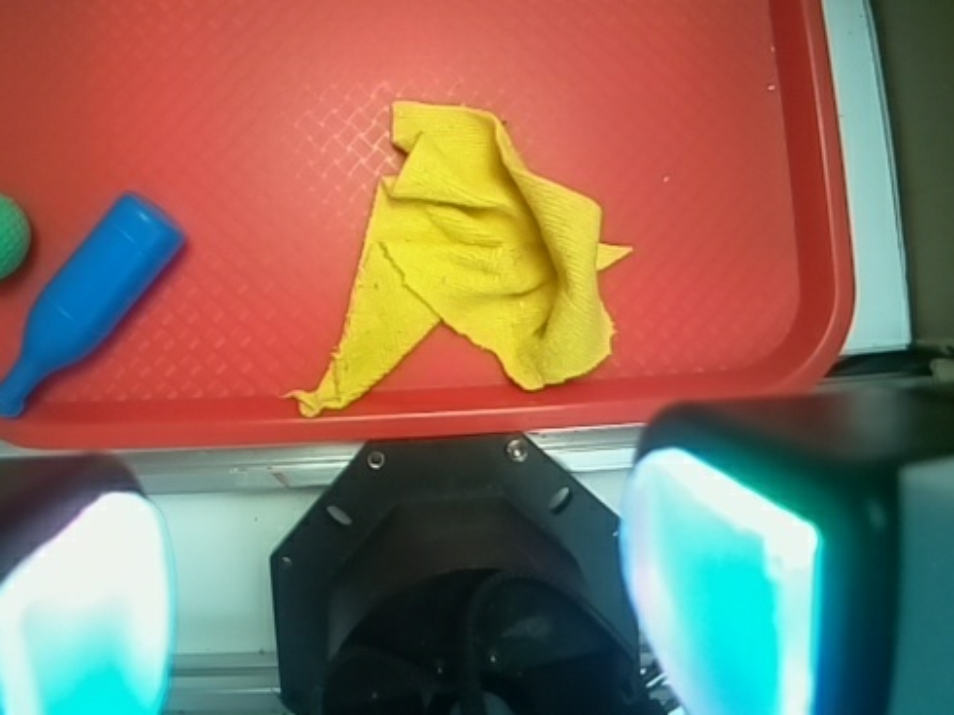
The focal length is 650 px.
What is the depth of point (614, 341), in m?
0.29
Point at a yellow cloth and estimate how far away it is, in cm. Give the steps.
Pixel: (493, 252)
Endpoints: (363, 252), (611, 339)
Apparent size = sqrt((611 - 363)^2 + (339 - 252)^2) = 263 px
Physical size ≈ 11.2 cm
Distance = focal length * physical size / apparent size = 650 * 11.2 / 263 = 27.7 cm
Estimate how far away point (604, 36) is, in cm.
29.6
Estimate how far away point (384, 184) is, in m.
0.28
